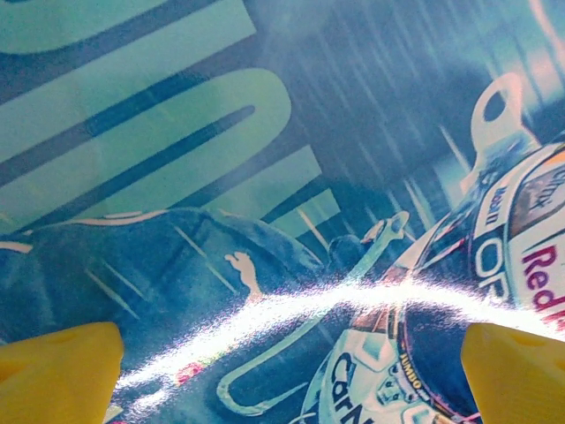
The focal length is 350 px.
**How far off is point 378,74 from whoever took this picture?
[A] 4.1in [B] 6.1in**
A

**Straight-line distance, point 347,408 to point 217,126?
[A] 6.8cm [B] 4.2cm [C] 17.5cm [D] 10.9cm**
D

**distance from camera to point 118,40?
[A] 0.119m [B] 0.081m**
B

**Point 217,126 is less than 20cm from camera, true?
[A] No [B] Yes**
B

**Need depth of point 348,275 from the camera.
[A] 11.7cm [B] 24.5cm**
A

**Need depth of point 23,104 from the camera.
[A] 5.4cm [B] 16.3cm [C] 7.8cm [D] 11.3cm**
C

